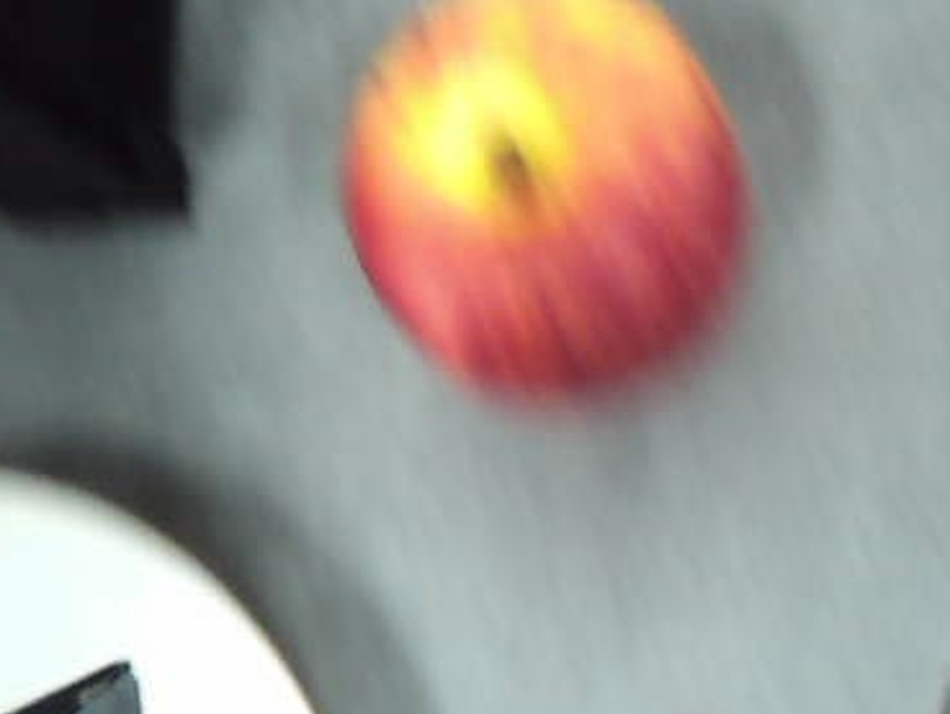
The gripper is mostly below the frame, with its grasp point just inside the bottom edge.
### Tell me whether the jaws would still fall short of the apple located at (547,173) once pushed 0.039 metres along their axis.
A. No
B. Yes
B

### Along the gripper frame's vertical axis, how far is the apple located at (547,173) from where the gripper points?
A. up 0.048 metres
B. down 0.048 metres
A

